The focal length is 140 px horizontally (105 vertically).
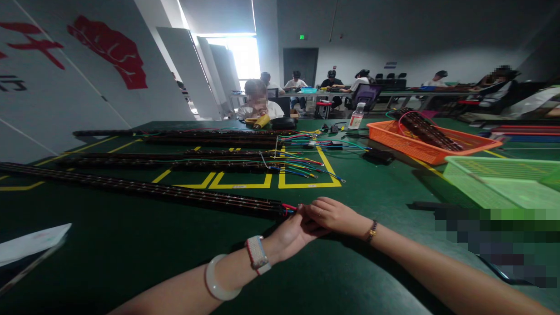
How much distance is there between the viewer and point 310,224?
30.8cm

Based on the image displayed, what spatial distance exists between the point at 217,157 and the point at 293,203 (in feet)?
1.223

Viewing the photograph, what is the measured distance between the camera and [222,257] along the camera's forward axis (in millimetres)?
248

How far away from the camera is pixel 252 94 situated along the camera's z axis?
115.7 centimetres

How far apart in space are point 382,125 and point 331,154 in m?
0.401

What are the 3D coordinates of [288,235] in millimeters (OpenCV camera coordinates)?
(16, 189, 261)

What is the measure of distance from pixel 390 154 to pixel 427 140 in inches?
11.24

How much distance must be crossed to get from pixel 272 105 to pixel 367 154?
106.0 centimetres

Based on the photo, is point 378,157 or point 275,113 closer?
point 378,157

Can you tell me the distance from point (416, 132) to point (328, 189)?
25.35 inches

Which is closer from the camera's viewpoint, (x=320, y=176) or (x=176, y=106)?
(x=320, y=176)

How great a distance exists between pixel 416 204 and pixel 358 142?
469 millimetres

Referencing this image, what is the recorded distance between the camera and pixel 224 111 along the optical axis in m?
3.450

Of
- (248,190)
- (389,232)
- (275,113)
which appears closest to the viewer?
(389,232)

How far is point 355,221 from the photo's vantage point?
26.7 cm

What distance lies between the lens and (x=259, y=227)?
0.339 meters

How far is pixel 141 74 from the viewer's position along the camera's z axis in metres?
1.234

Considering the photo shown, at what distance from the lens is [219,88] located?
10.115 ft

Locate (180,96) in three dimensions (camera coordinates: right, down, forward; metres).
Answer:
(-1.056, -0.868, 1.577)

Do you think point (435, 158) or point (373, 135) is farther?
point (373, 135)

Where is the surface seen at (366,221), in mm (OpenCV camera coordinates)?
(173, 167, 274)

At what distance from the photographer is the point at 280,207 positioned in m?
0.337

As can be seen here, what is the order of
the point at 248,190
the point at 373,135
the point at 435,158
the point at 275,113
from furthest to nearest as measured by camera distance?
the point at 275,113 > the point at 373,135 > the point at 435,158 > the point at 248,190
